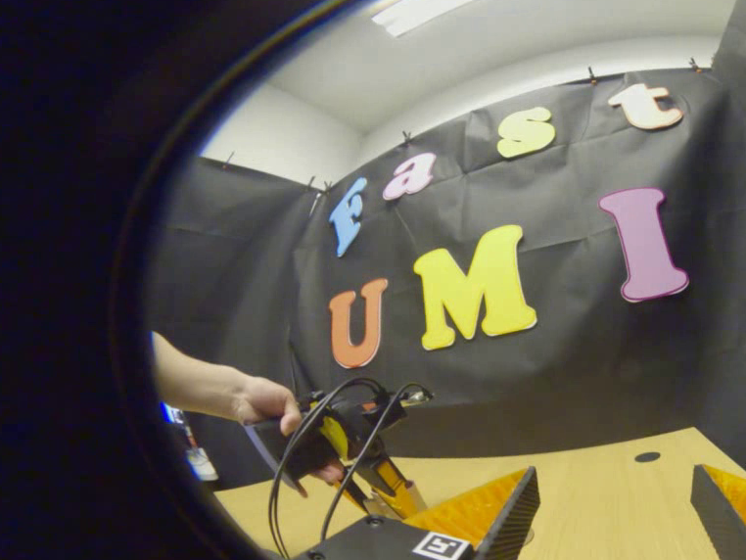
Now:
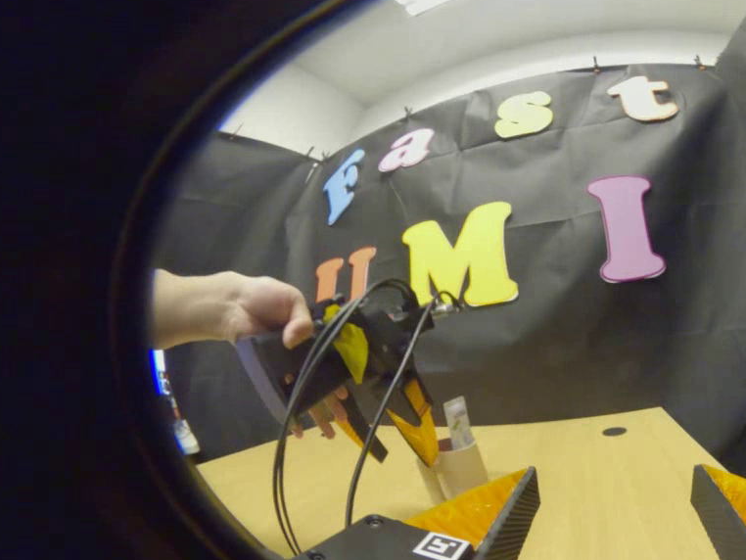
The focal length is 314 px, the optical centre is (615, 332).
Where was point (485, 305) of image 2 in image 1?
[503, 334]
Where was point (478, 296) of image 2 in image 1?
[495, 324]
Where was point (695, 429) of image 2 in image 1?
[731, 447]
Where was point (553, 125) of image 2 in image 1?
[556, 141]
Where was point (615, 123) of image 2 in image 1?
[620, 134]
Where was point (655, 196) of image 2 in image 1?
[670, 207]
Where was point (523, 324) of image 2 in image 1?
[544, 351]
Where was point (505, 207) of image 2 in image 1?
[516, 229]
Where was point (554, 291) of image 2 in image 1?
[574, 314]
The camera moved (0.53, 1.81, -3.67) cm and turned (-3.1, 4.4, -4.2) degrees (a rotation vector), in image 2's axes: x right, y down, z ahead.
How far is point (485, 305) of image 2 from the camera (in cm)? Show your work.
Match in image 1: (503, 334)
Lens distortion: too large to triangulate
Depth ≈ 77.3 cm
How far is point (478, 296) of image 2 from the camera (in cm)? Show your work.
Match in image 1: (495, 324)
Lens distortion: too large to triangulate
Depth ≈ 77.4 cm
